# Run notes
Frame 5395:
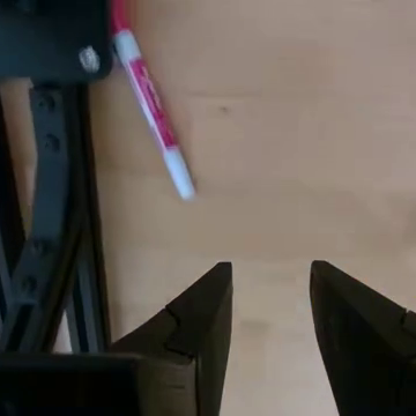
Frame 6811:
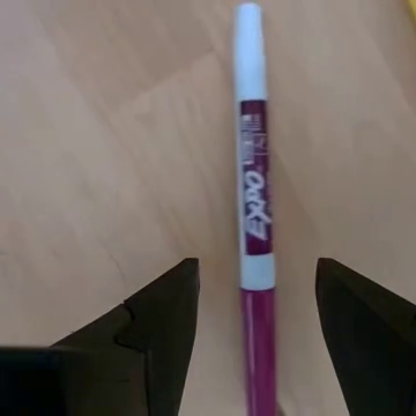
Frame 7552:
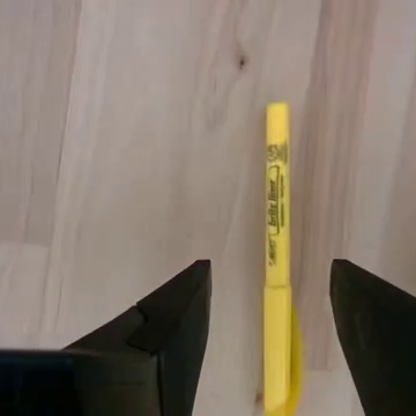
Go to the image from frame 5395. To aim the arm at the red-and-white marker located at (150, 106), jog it 5.1 centimetres left and 4.0 centimetres up.
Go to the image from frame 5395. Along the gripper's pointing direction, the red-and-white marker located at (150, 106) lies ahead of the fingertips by 11.7 centimetres.
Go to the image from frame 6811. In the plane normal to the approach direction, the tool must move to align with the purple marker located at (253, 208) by 0.1 centimetres left and 1.6 centimetres up.
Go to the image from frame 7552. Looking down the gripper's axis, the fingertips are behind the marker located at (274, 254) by 4.3 centimetres.
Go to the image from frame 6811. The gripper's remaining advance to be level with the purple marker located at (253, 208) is 1.5 centimetres.
